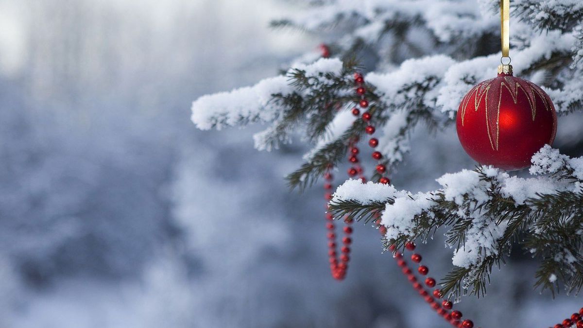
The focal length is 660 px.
(1) How do the spot at x=397, y=215 and the spot at x=487, y=6 compare, which is closer to the camera?
Solution: The spot at x=397, y=215.
(2) Give the depth of the red christmas ornament seen at x=505, y=121 relative to the camera.
Solution: 0.428 m.
(3) depth from camera for the spot at x=546, y=125
Solution: 0.430 m.
(4) The spot at x=550, y=234 — depth?
Solution: 0.393 m.
(5) What is the direct line distance between the spot at x=397, y=215 and the red christmas ornament seen at x=505, y=121?
Solution: 0.100 m.
